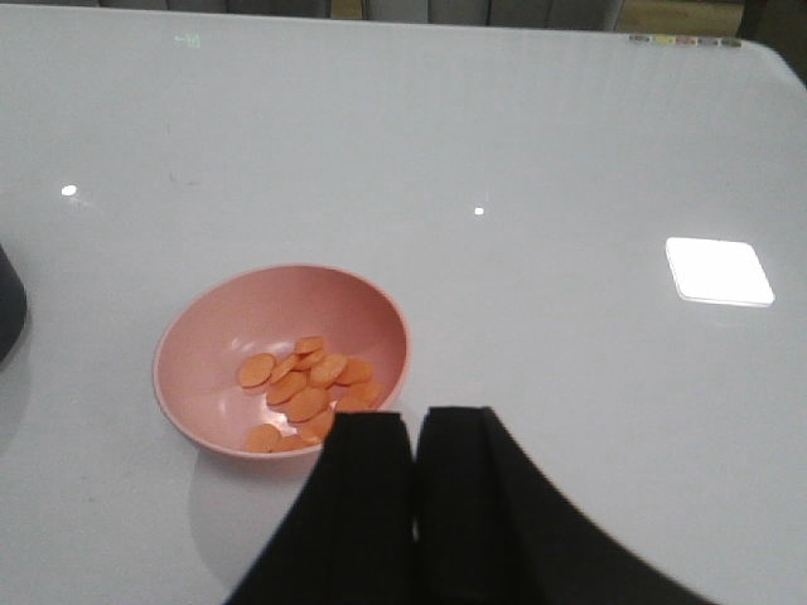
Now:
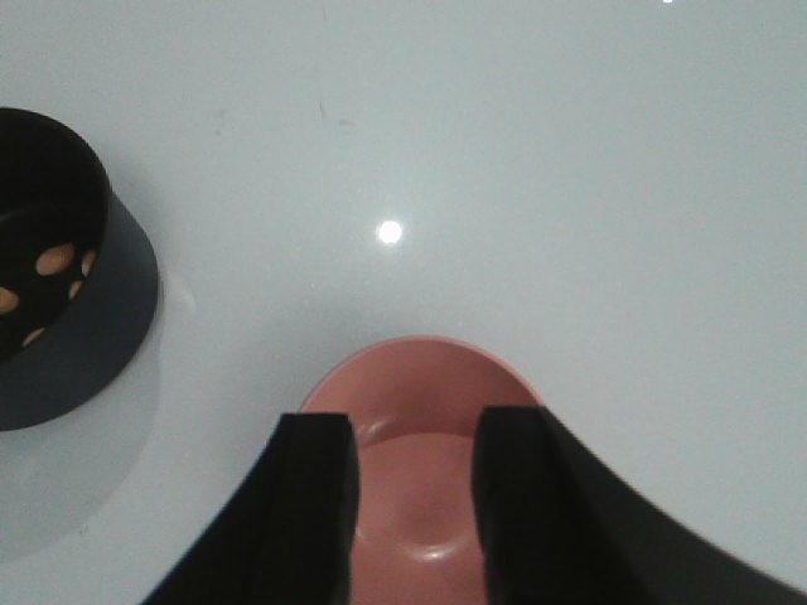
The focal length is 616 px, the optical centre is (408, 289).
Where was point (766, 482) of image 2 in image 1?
[581, 329]
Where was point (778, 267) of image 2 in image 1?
[556, 205]
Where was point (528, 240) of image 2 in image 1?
[368, 216]
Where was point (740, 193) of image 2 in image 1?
[519, 169]
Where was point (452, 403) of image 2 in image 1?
[317, 303]
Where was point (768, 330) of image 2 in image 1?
[558, 241]
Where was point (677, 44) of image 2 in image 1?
[455, 98]
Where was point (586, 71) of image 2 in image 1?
[393, 118]
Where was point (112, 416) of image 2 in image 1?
out of view
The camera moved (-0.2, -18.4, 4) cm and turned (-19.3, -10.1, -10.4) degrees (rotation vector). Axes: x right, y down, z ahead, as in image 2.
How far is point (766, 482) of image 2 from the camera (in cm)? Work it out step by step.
Match in image 1: (581, 329)
Lens distortion: small
With the camera's turn undone = (581, 329) rotated by (19.3, 10.1, 10.4) degrees = (721, 158)
Disparity in y = 158 - 482 = -324 px
Pixels from centre = 158 - 289 = -131 px
Depth = (focal length * move down - pixels from centre * move ahead) / disparity = (616 * (-18.4) - (-131) * 4) / (-324) = (-11334.4 - (-524)) / (-324) = -10810.4 / (-324) = 33.4 cm
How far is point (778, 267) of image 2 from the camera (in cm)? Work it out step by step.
Match in image 1: (556, 205)
Lens distortion: small
With the camera's turn undone = (556, 205) rotated by (19.3, 10.1, 10.4) degrees = (738, 7)
Disparity in y = 7 - 267 = -260 px
Pixels from centre = 7 - 289 = -282 px
Depth = (focal length * move down - pixels from centre * move ahead) / disparity = (616 * (-18.4) - (-282) * 4) / (-260) = (-11334.4 - (-1128)) / (-260) = -10206.4 / (-260) = 39.3 cm
